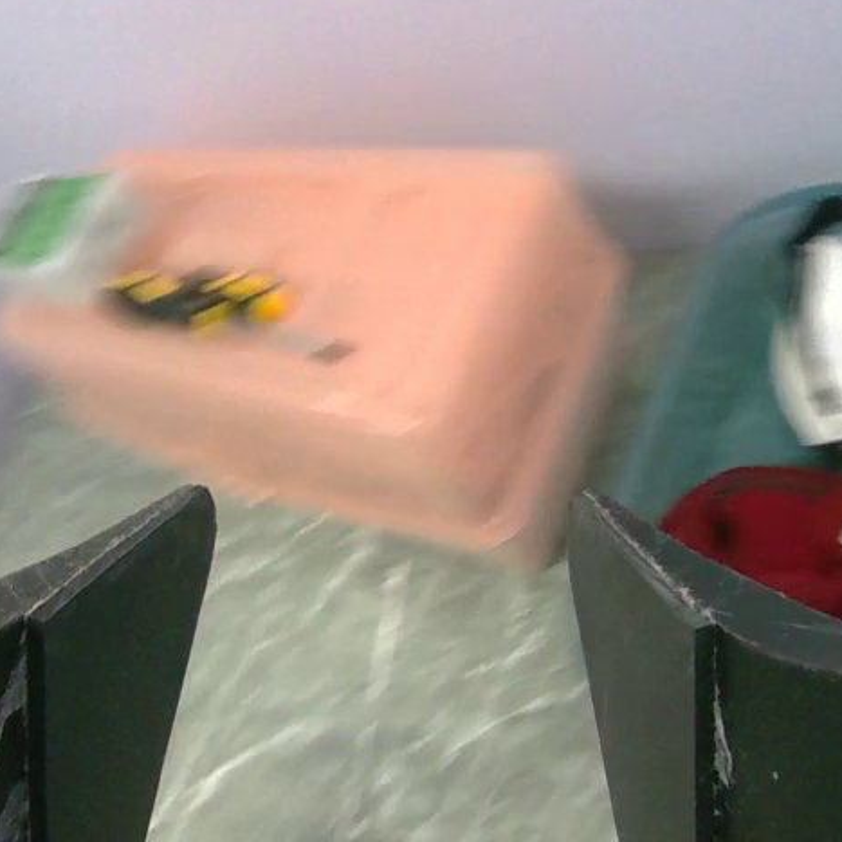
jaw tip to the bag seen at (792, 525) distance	340 mm
